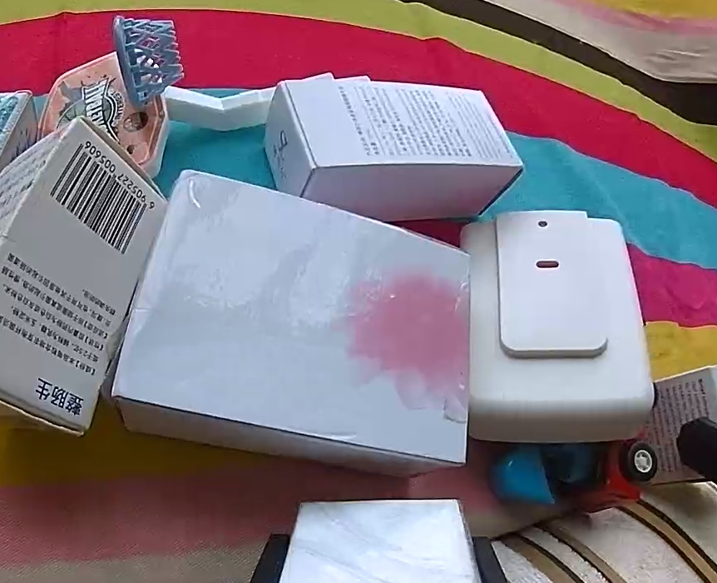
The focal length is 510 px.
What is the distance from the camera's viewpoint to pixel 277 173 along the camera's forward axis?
17.6 centimetres

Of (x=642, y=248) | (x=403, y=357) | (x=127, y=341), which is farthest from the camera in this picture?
(x=642, y=248)

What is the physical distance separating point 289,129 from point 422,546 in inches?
4.98

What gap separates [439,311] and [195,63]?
15.9 cm

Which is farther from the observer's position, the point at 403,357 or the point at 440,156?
the point at 440,156

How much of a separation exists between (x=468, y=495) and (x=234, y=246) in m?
0.10

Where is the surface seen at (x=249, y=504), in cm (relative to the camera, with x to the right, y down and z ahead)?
(-3.1, 5.8, 13.2)

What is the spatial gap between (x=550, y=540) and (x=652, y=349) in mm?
117

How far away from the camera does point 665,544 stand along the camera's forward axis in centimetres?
14.1

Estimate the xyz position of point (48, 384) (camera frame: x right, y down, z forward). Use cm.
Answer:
(-6.8, 1.6, 9.6)

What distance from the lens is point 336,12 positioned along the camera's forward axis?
0.841 ft

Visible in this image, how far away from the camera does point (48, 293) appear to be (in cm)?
9.9

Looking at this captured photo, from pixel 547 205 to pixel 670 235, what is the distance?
0.346 ft

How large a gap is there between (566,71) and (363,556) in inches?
13.55

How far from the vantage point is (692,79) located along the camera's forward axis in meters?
0.39

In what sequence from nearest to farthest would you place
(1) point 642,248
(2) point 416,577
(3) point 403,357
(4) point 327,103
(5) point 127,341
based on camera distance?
(2) point 416,577 < (5) point 127,341 < (3) point 403,357 < (4) point 327,103 < (1) point 642,248

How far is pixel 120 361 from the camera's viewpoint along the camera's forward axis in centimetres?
10.5

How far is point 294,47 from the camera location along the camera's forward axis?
23.0 cm

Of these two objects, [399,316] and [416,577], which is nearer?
[416,577]

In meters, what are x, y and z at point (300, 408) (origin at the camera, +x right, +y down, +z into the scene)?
(-0.013, 0.026, 0.114)

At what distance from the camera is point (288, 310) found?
0.12 metres

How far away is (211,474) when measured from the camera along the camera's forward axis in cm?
13.3

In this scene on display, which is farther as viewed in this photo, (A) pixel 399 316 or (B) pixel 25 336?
(A) pixel 399 316
